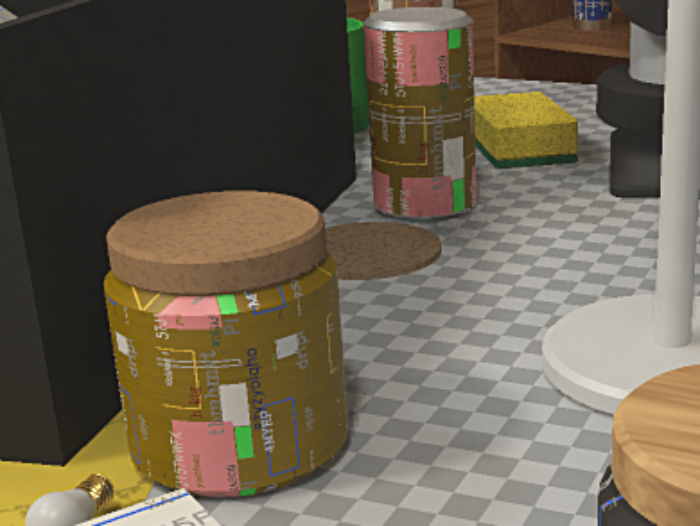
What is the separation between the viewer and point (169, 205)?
48.8 cm

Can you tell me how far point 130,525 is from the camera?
381 millimetres

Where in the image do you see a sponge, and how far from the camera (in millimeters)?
(525,130), 852 millimeters

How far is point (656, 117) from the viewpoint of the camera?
0.918m

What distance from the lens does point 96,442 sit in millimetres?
514

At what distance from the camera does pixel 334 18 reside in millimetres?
791

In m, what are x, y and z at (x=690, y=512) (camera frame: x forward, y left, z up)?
(0.234, -0.067, -0.050)

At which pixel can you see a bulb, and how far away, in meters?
[69,507], 0.430 meters

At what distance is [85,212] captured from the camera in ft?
1.654

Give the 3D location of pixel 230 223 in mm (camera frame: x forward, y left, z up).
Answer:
(463, 44, 14)

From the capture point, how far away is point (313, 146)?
2.502 feet

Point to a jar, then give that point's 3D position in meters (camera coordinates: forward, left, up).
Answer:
(227, 341), at (0.436, 0.043, -0.028)

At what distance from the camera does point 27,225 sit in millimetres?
465
